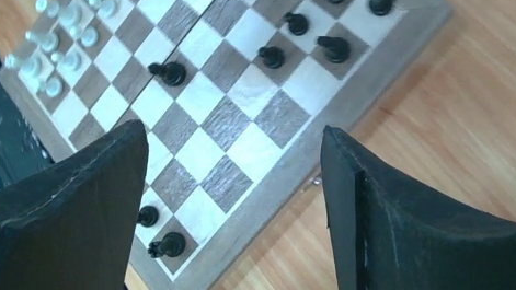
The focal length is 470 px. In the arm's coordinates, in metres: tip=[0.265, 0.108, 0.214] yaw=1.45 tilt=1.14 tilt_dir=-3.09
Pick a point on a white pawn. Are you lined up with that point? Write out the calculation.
White pawn: pixel (47, 6)
Where the gripper would land, going straight down: (346, 162)
Gap right in the picture ≈ -0.266 m
Gap up in the picture ≈ 0.150 m
Picture right, in the arm's axes = (cos(yaw), sin(yaw)) = (cos(1.45), sin(1.45)) = (0.121, 0.993)
Picture up, in the arm's axes = (-sin(yaw), cos(yaw)) = (-0.993, 0.121)
Move = gap right · picture right + gap up · picture up = -0.266 · (0.121, 0.993) + 0.150 · (-0.993, 0.121) = (-0.181, -0.246) m
Target = tip + move = (0.265, 0.108) + (-0.181, -0.246) = (0.084, -0.138) m
Distance to move = √((-0.181)² + (-0.246)²) = 0.305 m
Lined up (within 0.02 m)? 0.305 ≥ 0.02, so no
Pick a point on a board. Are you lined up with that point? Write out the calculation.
Board: pixel (237, 123)
Where the gripper would land, going straight down: (346, 162)
Gap right in the picture ≈ -0.073 m
Gap up in the picture ≈ 0.029 m
Picture right, in the arm's axes = (cos(yaw), sin(yaw)) = (cos(1.45), sin(1.45)) = (0.121, 0.993)
Picture up, in the arm's axes = (-sin(yaw), cos(yaw)) = (-0.993, 0.121)
Move = gap right · picture right + gap up · picture up = -0.073 · (0.121, 0.993) + 0.029 · (-0.993, 0.121) = (-0.038, -0.069) m
Target = tip + move = (0.265, 0.108) + (-0.038, -0.069) = (0.227, 0.039) m
Distance to move = √((-0.038)² + (-0.069)²) = 0.079 m
Lined up (within 0.02 m)? 0.079 ≥ 0.02, so no
